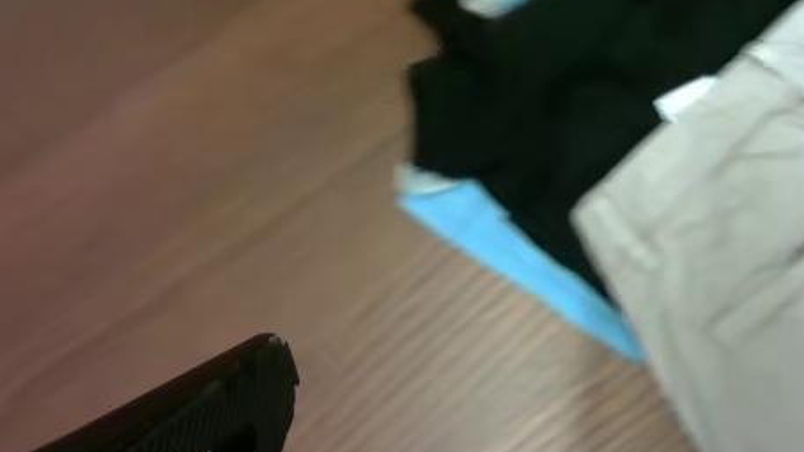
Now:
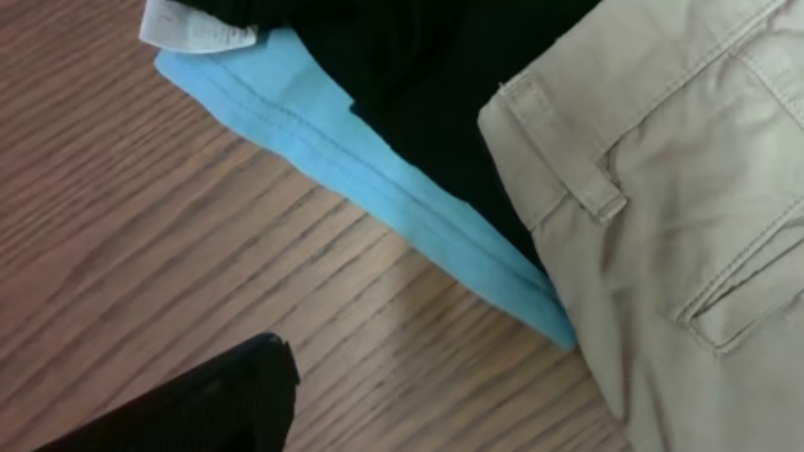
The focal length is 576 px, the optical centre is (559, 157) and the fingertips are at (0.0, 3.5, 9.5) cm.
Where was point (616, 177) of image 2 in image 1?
[654, 245]
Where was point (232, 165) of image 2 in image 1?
[441, 255]
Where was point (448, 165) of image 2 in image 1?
[561, 248]
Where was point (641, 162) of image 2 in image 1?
[668, 235]
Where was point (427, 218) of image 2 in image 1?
[548, 282]
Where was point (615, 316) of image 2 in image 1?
[662, 327]
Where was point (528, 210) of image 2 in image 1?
[602, 265]
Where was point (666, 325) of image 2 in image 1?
[694, 332]
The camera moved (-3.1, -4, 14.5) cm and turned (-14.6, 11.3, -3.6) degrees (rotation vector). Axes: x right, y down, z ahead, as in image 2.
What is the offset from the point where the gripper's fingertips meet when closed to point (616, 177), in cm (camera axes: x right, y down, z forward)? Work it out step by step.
Match in image 1: (654, 245)
Lens distortion: small
Without the rotation = (654, 245) rotated by (14.6, -11.3, 3.6) degrees = (538, 99)
Shift in x = 538 - 616 = -78 px
Pixels from centre = 538 - 559 = -21 px
Depth = (focal length * move right - pixels from centre * move ahead) / shift = (576 * (-3.1) - (-21) * 14.5) / (-78) = (-1785.6 - (-304.5)) / (-78) = -1481.1 / (-78) = 19.0 cm
Right of the camera = (x - centre x) * depth / focal length = (616 - 559) * 19.0 / 576 = 1.9 cm
Down from the camera = (y - centre y) * depth / focal length = (177 - 157) * 19.0 / 576 = 0.7 cm
From the fingertips = (right, down, depth) - fingertips = (1.9, 0.7, 19.0) - (0.0, 3.5, 9.5) = (1.9, -2.8, 9.5) cm
Between the fingers? no
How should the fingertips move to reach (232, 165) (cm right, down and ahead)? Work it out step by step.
Match in image 1: (441, 255)
Lens distortion: small
Without the rotation = (441, 255) rotated by (14.6, -11.3, 3.6) degrees = (316, 97)
Shift in x = 316 - 232 = 84 px
Pixels from centre = 316 - 559 = -243 px
Depth = (focal length * move right - pixels from centre * move ahead) / shift = (576 * (-3.1) - (-243) * 14.5) / 84 = (-1785.6 - (-3523.5)) / 84 = 1737.9 / 84 = 20.7 cm
Right of the camera = (x - centre x) * depth / focal length = (232 - 559) * 20.7 / 576 = -11.8 cm
Down from the camera = (y - centre y) * depth / focal length = (165 - 157) * 20.7 / 576 = 0.3 cm
From the fingertips = (right, down, depth) - fingertips = (-11.8, 0.3, 20.7) - (0.0, 3.5, 9.5) = (-11.8, -3.2, 11.2) cm
Between the fingers? no
